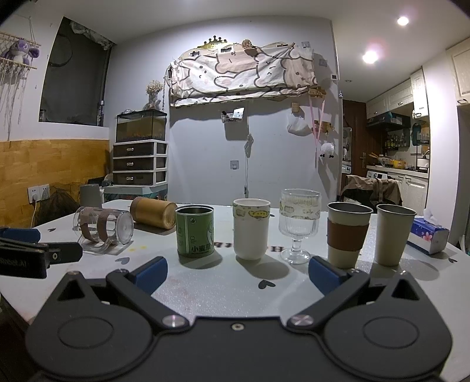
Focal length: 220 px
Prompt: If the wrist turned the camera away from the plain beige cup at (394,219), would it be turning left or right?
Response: left

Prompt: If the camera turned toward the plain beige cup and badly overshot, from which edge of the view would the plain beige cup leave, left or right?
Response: left

